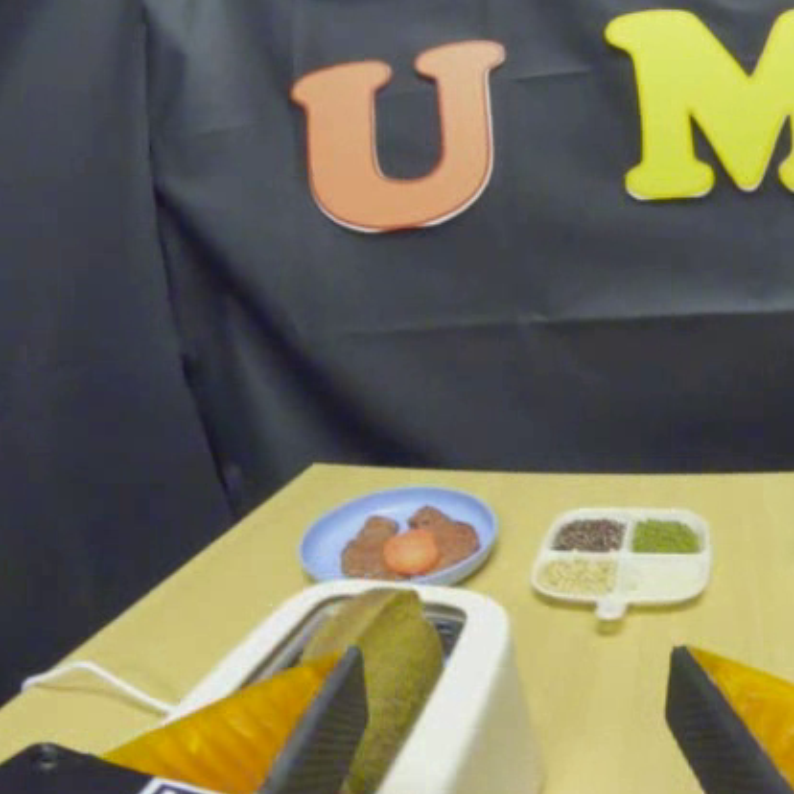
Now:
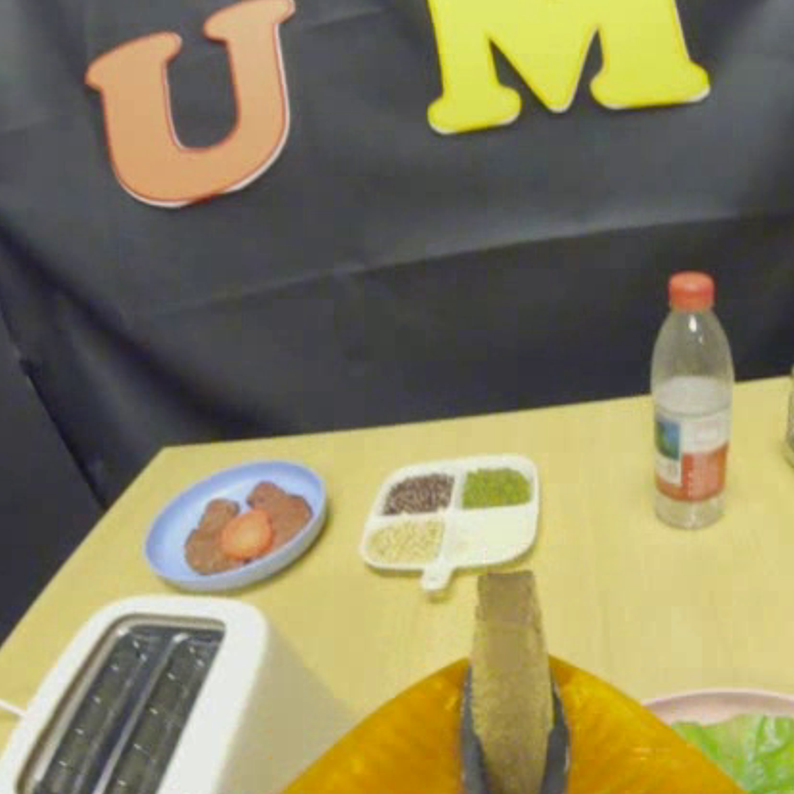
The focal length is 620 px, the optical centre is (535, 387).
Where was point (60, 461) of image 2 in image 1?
[200, 458]
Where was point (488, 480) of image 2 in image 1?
[658, 529]
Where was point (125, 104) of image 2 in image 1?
[329, 124]
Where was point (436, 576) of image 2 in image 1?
[611, 608]
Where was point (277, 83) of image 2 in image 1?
[483, 127]
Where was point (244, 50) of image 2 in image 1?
[453, 91]
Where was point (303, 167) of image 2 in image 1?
[500, 213]
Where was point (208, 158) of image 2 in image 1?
[407, 190]
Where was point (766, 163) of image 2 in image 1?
out of view
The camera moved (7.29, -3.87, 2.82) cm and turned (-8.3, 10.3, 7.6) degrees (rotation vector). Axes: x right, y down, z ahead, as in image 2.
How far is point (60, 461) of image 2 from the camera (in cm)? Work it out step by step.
In image 1: (200, 458)
Lens distortion: too large to triangulate
Depth ≈ 74.4 cm
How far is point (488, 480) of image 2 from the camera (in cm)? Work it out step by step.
In image 1: (658, 529)
Lens distortion: too large to triangulate
Depth ≈ 57.2 cm
